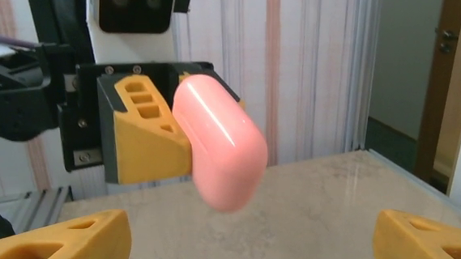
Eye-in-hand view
[request] Please, the length of the coral-pink charging case, in cm? Tell me briefly.
[reply] close to 6.2 centimeters
